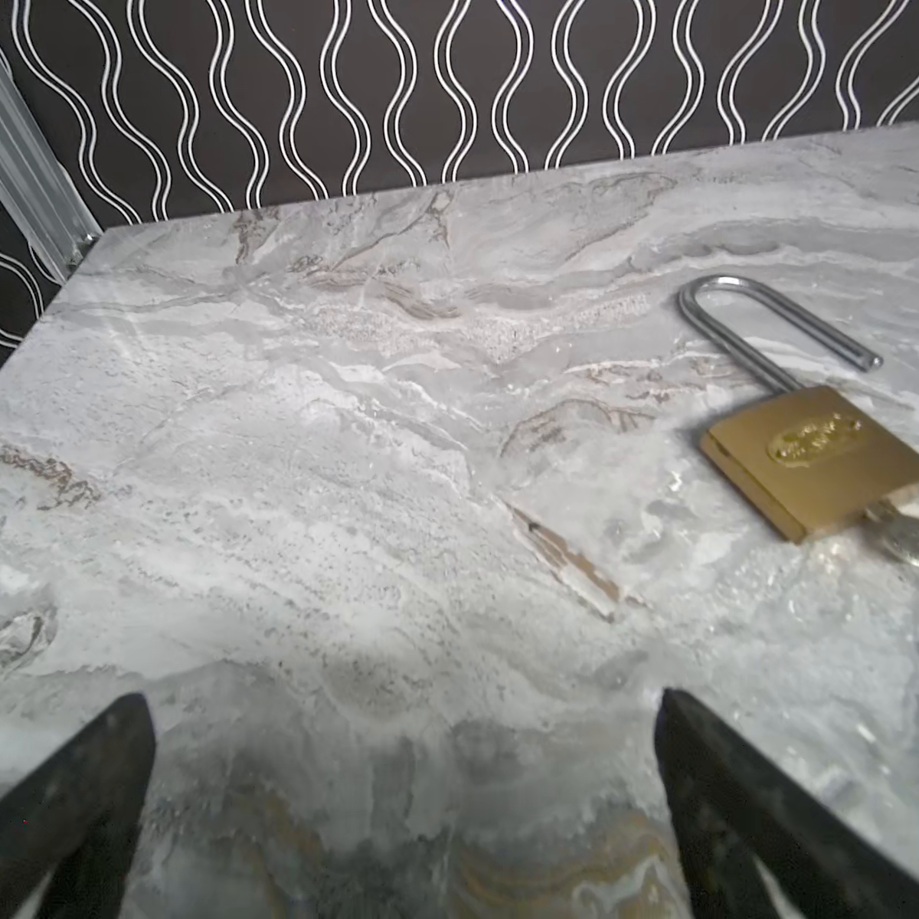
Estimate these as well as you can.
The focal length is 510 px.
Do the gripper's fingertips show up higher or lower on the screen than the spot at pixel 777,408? lower
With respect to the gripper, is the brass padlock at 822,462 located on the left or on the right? right
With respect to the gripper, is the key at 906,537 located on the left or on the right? right
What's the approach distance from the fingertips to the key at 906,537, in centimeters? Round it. 6 cm
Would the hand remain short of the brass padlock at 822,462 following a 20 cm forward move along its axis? no
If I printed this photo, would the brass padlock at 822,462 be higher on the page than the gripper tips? yes
